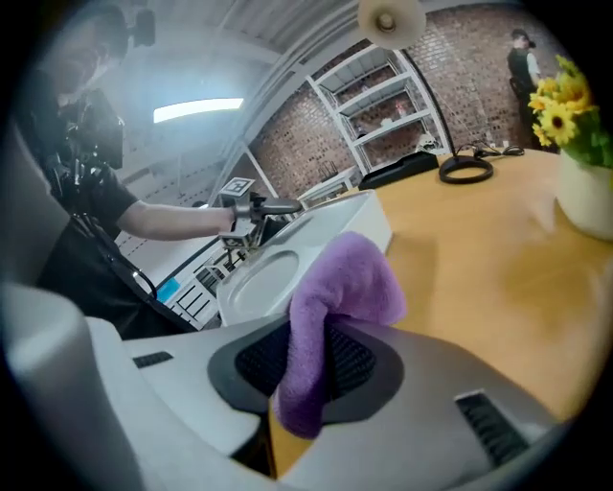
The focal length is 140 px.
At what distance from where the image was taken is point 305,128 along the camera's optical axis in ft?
7.174

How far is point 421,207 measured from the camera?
248 millimetres

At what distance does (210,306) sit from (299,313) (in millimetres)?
2967

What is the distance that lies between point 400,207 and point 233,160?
443.2 cm

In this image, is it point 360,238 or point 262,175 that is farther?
point 262,175

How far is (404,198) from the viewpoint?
12.67 inches

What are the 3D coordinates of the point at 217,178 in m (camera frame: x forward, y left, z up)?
(4.138, 2.965, 2.062)

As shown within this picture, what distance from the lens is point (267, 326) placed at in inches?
3.12

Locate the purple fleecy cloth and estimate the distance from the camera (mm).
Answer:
[349, 277], 102 mm

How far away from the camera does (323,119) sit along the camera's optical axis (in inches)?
76.83

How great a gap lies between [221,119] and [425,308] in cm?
377.6

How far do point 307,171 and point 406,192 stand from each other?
2.665m

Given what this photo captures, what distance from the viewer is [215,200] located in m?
5.054

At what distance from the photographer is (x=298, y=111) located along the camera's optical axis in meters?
2.034

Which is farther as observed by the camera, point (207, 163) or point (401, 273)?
point (207, 163)

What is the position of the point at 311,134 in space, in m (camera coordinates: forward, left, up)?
(2.203, -0.077, 1.863)

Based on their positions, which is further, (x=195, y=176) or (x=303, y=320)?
(x=195, y=176)

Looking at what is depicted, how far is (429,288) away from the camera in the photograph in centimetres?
12.4
